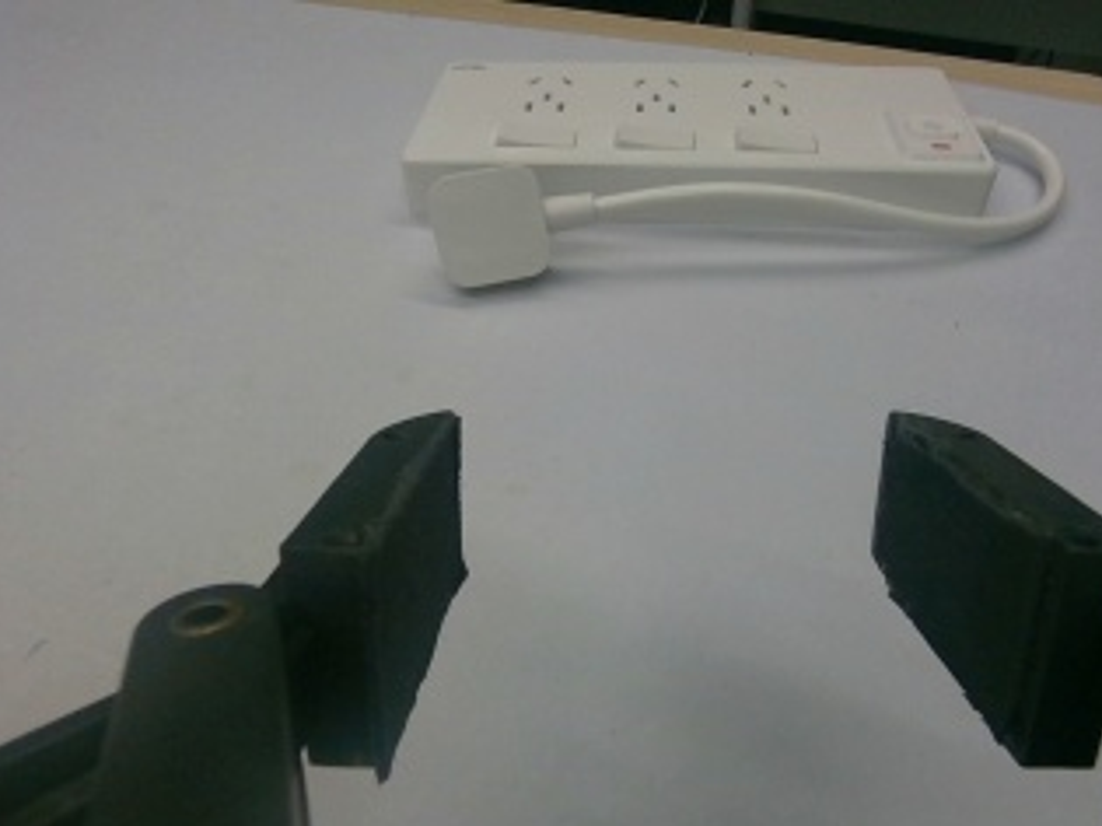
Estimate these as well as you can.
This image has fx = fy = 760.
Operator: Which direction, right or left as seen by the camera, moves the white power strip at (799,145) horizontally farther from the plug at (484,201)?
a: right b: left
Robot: a: right
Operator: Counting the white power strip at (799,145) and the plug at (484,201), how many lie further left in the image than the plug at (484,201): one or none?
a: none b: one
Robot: a: none
